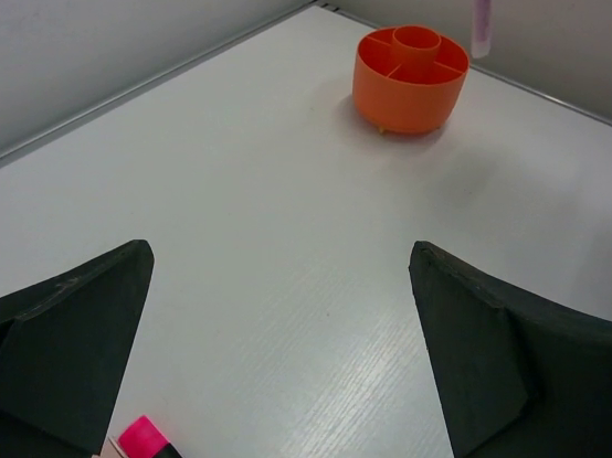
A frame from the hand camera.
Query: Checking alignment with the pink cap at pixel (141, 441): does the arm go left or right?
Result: left
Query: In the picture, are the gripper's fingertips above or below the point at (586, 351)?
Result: above
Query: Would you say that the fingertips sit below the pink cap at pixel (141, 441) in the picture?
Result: no
